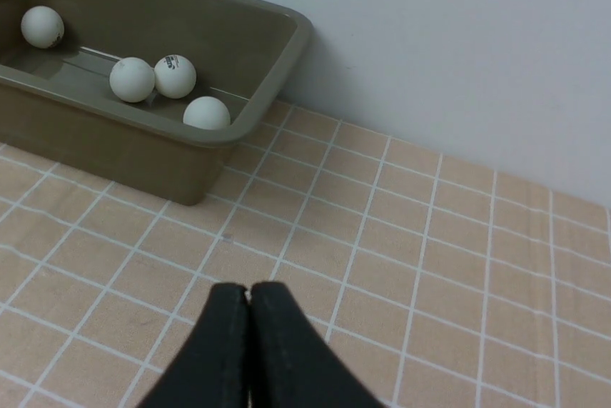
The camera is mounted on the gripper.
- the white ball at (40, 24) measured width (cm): 3.9
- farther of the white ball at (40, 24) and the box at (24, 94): white ball
